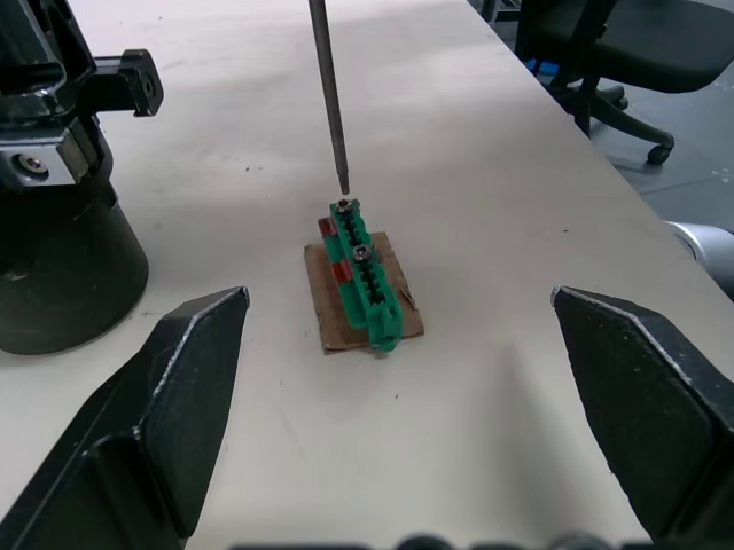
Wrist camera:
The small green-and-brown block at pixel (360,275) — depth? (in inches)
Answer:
4.8in.
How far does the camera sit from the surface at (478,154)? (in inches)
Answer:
7.4in.
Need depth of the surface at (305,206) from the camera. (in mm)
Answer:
165mm.
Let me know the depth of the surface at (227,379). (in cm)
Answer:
8.9cm.
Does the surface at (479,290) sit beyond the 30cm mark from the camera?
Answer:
Nope.
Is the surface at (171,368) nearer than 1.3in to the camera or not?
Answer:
Nope.
